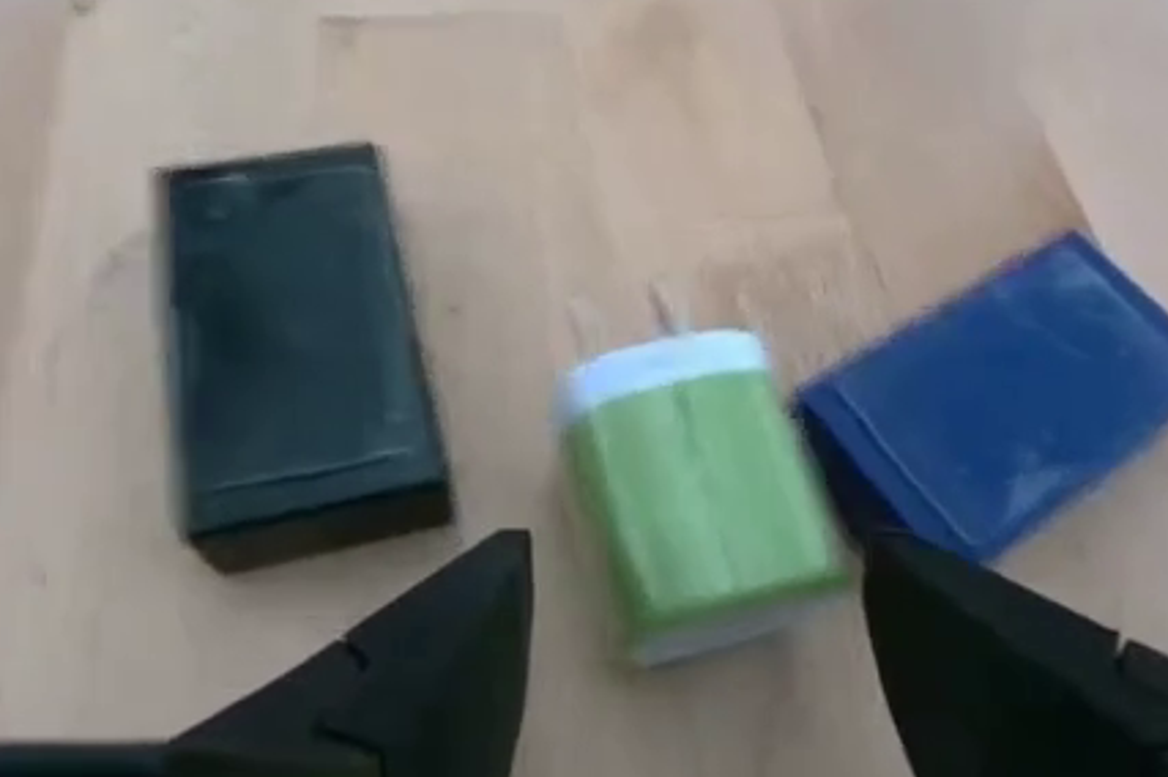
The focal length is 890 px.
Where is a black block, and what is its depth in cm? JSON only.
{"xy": [313, 461], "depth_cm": 11.4}
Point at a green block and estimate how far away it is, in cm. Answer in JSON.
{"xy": [696, 477], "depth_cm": 10.6}
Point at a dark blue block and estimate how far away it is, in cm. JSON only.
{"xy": [980, 417], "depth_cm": 12.5}
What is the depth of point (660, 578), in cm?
10.4
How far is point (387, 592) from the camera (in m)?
0.121
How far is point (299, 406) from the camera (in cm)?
11.7
